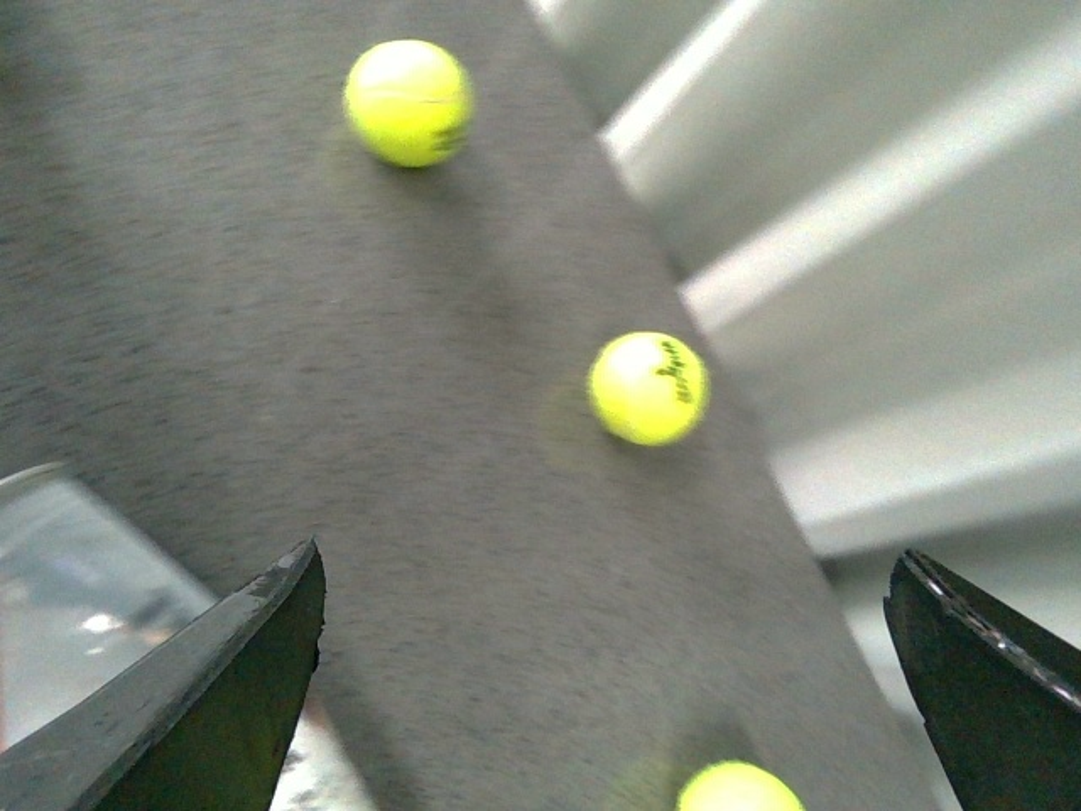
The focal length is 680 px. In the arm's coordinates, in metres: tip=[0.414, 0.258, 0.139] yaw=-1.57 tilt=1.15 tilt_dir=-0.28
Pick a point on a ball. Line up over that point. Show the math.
Ball: at (407, 97)
Spot straight below the gripper: (245, 718)
Error right in the image ≈ -0.005 m (measured in the arm's xy plane; from this camera angle, the point appears right of the landing spot)
Error up in the image ≈ 0.293 m
Image right, in the arm's axes = (cos(yaw), sin(yaw)) = (cos(-1.57), sin(-1.57)) = (0.001, -1.000)
Image up, in the arm's axes = (-sin(yaw), cos(yaw)) = (1.000, 0.001)
Move = error right × image right + error up × image up = -0.005 × (0.001, -1.000) + 0.293 × (1.000, 0.001) = (0.293, 0.005) m
Target = tip + move = (0.414, 0.258) + (0.293, 0.005) = (0.707, 0.263) m
Distance to move = √(0.293² + 0.005²) = 0.293 m
Already lined up (within 0.02 m)? 0.293 ≥ 0.02, so no
